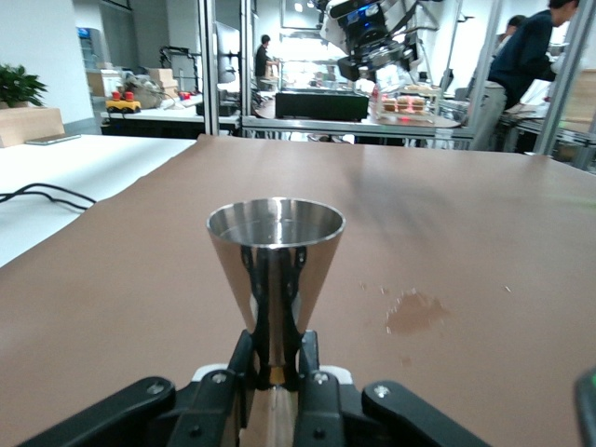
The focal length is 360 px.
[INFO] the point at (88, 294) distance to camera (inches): 15.5
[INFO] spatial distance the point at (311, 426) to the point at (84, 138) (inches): 56.2
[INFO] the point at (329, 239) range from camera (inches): 4.4
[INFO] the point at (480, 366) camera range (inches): 12.7
